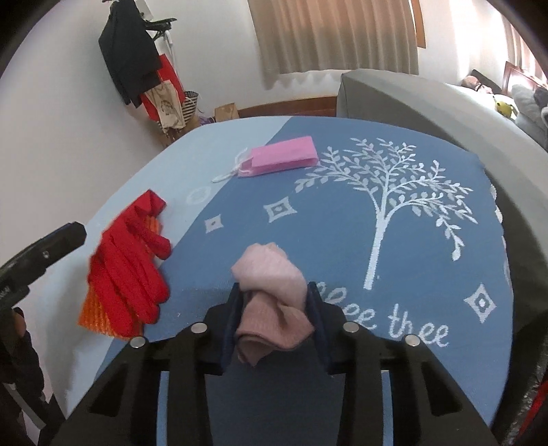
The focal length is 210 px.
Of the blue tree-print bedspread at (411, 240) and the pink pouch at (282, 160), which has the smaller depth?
The blue tree-print bedspread
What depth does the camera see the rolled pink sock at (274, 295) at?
10.2 cm
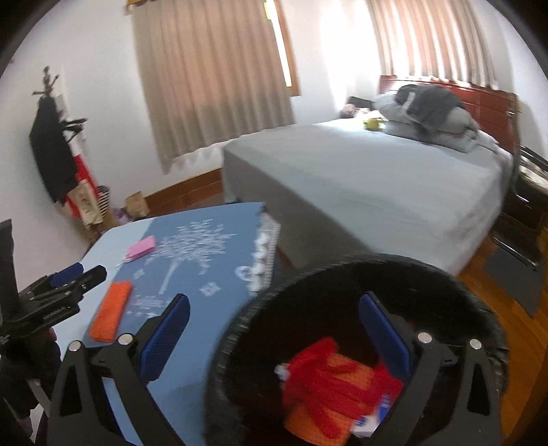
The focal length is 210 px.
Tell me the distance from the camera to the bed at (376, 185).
56.8 cm
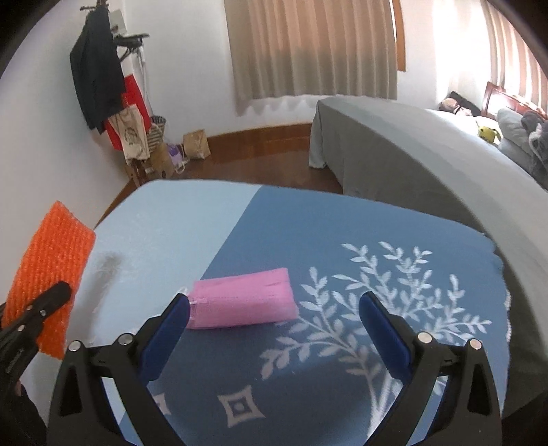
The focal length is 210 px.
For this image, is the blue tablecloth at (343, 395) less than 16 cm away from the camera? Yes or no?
Yes
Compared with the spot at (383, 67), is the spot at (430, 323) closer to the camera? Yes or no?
Yes
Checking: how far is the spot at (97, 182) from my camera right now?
96.9 cm
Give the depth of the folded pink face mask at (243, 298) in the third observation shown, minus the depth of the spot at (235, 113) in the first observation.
-162.7 cm
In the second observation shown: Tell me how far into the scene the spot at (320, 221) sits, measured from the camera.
59.7 cm
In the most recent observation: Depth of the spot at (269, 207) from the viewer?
24.4 cm
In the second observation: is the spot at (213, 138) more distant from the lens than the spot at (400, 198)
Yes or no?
Yes
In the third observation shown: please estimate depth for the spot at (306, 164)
152.3 cm
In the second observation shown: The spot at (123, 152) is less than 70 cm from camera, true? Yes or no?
No
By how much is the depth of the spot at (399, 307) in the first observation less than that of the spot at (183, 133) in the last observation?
159.9 cm
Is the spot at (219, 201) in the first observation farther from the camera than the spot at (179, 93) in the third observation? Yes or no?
No
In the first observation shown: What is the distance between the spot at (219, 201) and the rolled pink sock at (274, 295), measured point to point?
14.3 cm
